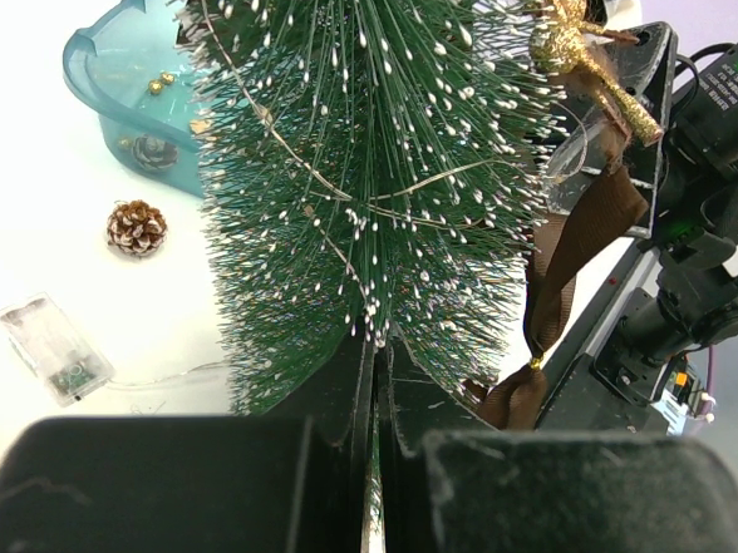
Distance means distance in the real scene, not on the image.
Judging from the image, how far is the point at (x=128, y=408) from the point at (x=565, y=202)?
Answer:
30 centimeters
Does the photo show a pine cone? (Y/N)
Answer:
Y
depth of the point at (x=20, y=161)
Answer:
41 centimeters
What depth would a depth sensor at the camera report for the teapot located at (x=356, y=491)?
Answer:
No teapot in view, so I can't say.
